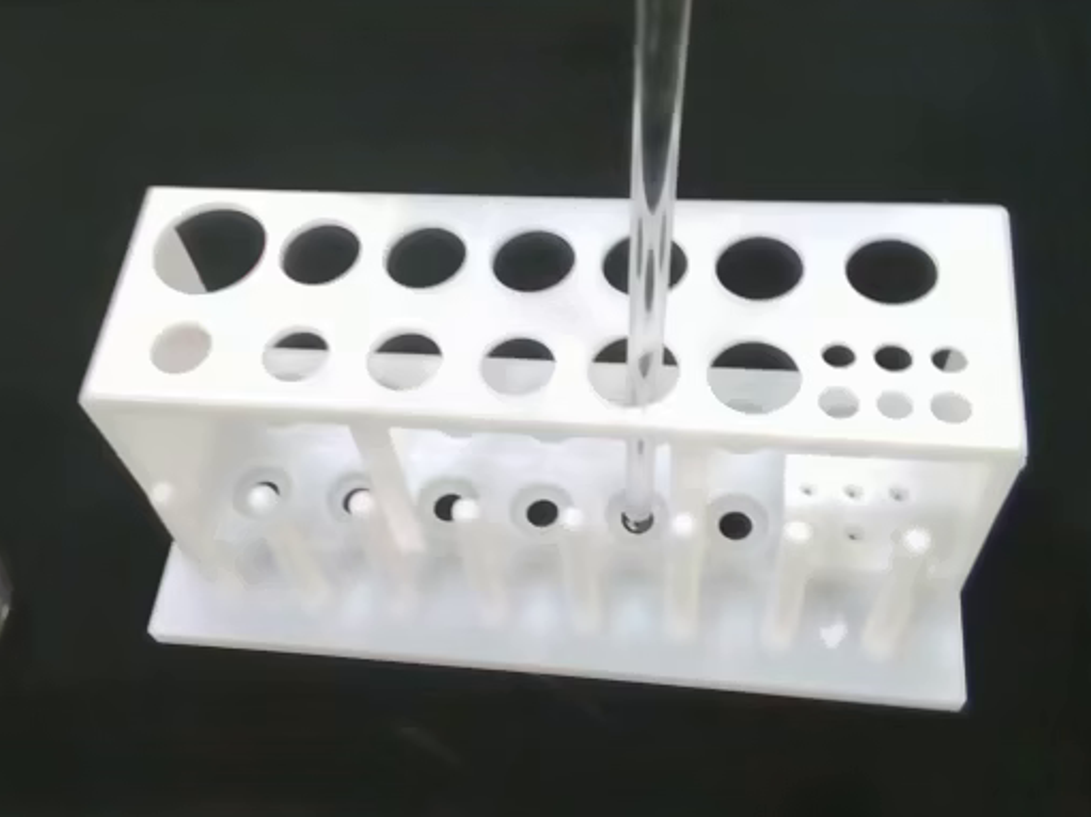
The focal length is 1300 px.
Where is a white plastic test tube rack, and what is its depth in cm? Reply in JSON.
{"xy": [355, 393], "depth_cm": 31.9}
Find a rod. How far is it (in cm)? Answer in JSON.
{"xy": [645, 282], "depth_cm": 26.4}
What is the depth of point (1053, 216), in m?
0.433
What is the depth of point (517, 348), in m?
0.330
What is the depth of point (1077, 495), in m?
0.381
